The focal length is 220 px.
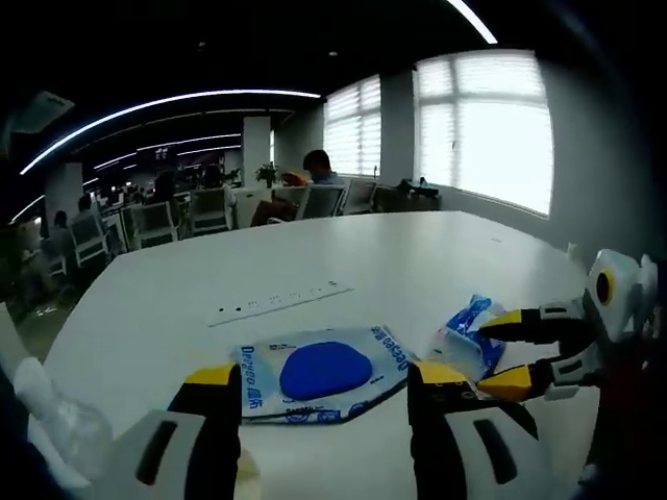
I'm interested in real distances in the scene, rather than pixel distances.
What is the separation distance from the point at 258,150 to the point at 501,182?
5432 millimetres

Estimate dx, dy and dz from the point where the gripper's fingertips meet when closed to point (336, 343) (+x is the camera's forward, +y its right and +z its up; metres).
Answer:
(0.155, 0.010, -0.053)

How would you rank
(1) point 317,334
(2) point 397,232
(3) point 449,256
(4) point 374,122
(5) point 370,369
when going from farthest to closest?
(4) point 374,122
(2) point 397,232
(3) point 449,256
(1) point 317,334
(5) point 370,369

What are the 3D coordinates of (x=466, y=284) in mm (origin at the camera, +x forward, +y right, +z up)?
(470, 336, -49)

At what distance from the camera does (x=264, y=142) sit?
16.503ft

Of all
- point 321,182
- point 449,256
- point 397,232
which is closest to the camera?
point 449,256

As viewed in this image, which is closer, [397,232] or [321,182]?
[397,232]

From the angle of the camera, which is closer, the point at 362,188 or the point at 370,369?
the point at 370,369

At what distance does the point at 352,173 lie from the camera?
12.570 feet

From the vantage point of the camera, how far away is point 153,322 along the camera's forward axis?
12.19 inches

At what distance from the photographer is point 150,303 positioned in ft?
1.181

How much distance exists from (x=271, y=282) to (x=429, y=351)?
344 millimetres

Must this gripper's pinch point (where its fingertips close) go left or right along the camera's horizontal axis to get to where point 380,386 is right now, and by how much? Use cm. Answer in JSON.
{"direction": "right", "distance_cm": 5.9}

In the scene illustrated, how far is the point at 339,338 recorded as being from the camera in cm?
28.8

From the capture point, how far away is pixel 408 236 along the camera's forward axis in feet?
2.713

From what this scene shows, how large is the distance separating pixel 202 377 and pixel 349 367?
19.8cm

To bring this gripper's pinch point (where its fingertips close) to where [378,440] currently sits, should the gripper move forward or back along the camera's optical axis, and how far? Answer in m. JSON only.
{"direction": "forward", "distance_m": 0.045}

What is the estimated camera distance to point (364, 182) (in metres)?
2.592

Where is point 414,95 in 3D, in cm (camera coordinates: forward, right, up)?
(216.8, 113.5, 230.0)

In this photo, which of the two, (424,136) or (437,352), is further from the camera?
(424,136)

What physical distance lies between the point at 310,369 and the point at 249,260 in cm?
41.6

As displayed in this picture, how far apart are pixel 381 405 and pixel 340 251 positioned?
1.607 feet

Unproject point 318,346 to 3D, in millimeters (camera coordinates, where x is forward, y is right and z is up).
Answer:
(272, -16, -105)

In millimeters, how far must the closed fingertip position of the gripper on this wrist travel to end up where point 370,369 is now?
147

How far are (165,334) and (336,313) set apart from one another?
1.016 feet

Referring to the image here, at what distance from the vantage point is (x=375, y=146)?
10.453 feet

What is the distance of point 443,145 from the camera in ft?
6.923
